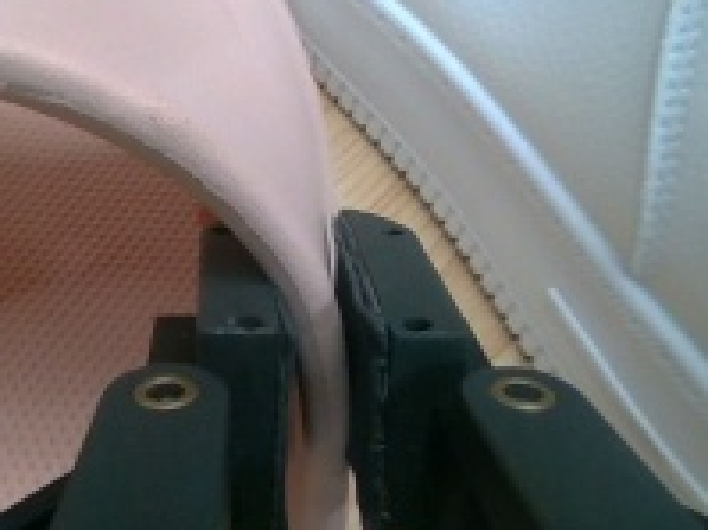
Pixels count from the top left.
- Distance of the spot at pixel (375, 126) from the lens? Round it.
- approx. 7 in
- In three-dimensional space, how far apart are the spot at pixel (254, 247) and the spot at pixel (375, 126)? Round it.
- approx. 4 in
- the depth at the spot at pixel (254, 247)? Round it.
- approx. 4 in
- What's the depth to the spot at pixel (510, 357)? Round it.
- approx. 7 in
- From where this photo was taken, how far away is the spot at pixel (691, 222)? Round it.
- approx. 5 in
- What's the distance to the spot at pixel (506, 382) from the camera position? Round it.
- approx. 3 in
